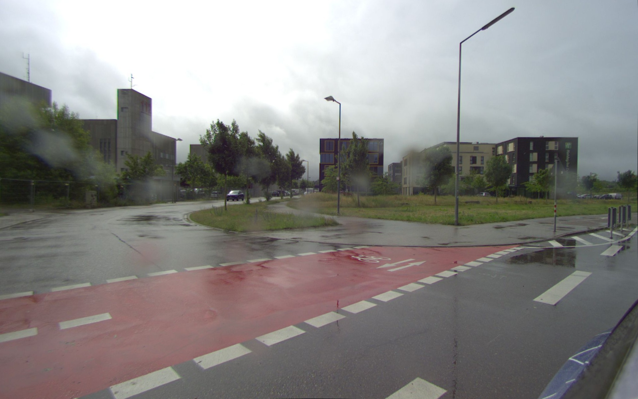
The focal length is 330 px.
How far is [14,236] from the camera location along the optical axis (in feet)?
37.1

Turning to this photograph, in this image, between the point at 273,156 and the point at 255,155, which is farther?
the point at 273,156

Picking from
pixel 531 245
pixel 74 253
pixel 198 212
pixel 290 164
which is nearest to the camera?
pixel 74 253

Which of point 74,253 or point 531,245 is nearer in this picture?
point 74,253

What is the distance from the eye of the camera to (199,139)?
77.9 feet

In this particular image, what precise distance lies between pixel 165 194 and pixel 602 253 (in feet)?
145

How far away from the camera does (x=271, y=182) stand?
145ft

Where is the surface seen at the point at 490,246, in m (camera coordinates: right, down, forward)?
(5.27, 1.45, 9.87)

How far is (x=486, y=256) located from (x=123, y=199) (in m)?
30.8

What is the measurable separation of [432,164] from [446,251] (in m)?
31.2

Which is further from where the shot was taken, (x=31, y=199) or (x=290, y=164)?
(x=290, y=164)

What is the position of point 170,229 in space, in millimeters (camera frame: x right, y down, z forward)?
(-5741, 1308, 13186)

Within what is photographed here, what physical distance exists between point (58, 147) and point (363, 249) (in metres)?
30.2

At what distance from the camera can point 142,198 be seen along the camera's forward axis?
117 feet

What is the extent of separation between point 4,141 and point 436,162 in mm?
41565

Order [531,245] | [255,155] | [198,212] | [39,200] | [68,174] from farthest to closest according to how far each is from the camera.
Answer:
[255,155], [68,174], [39,200], [198,212], [531,245]

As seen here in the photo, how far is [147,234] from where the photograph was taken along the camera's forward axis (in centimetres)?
1148

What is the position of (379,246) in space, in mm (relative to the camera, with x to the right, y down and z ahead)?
(1937, 1436, 9782)

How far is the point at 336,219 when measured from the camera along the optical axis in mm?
18267

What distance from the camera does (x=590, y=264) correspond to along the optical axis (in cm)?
707

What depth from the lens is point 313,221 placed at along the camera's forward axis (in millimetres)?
15561

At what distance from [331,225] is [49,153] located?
24107mm

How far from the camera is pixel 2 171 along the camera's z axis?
79.6 ft
